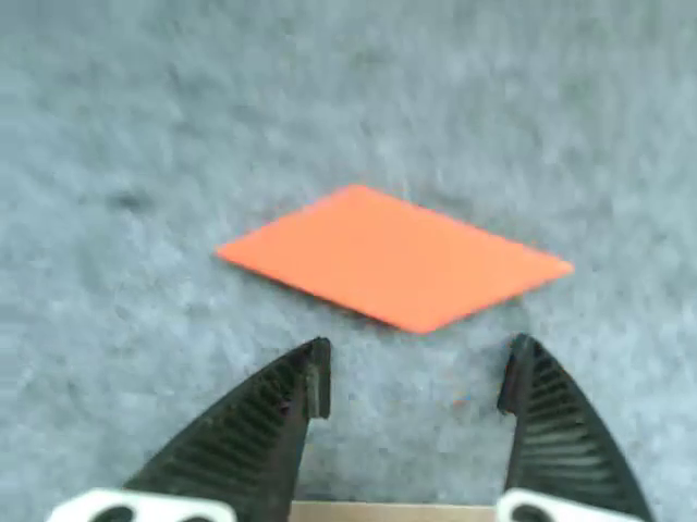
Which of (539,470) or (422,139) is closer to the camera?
(539,470)

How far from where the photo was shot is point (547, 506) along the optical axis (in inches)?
2.90

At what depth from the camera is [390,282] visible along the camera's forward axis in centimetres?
10.8

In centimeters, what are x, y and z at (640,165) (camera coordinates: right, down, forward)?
(6.2, -2.1, 11.0)

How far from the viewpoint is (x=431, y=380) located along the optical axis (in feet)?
0.39

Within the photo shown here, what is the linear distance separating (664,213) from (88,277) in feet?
0.44

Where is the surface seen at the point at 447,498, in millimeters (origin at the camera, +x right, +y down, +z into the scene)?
(21, 60, 124)

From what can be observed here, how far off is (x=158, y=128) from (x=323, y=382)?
70 mm

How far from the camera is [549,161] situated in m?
0.11

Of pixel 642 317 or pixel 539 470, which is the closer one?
pixel 539 470

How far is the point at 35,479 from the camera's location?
12.8cm

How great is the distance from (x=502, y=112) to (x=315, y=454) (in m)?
0.09

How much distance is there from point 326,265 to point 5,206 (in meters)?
0.08

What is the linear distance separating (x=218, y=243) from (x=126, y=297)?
0.03 m

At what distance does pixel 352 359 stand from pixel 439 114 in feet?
0.20

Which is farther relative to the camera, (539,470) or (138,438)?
(138,438)

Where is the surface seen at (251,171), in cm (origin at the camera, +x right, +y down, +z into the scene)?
(-2.6, -2.1, 11.4)

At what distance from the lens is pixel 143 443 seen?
0.409 ft

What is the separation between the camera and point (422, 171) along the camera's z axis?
0.11 meters

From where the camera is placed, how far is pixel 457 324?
117mm

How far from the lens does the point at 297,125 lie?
0.11 metres
